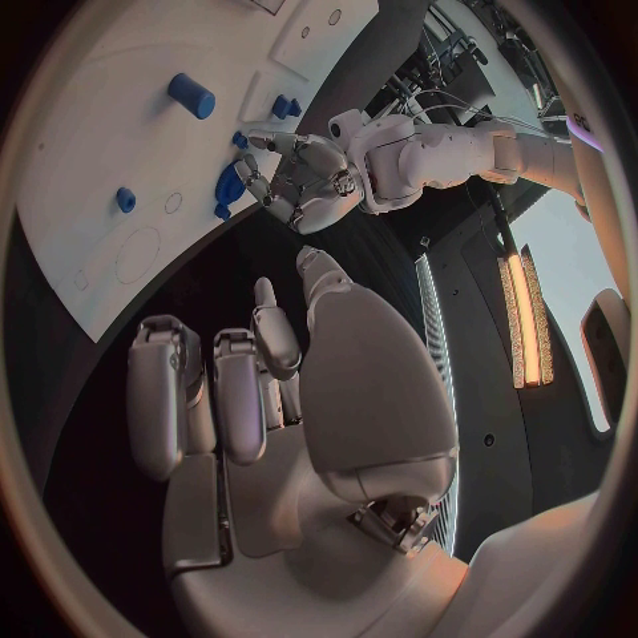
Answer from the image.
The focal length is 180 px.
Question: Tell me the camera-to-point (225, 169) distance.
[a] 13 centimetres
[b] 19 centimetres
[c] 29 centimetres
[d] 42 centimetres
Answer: [b]

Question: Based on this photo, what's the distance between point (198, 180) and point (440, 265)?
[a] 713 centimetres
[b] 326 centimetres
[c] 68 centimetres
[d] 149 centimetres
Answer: [b]

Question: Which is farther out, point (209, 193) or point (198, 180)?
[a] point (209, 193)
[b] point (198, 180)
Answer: [a]

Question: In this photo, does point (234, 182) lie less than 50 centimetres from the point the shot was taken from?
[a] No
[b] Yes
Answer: [b]

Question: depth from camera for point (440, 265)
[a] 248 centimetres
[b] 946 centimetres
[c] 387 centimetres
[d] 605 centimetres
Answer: [a]

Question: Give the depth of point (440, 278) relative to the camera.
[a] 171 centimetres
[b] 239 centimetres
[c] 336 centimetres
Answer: [b]

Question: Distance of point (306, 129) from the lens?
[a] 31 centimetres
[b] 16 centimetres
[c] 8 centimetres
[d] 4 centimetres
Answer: [a]

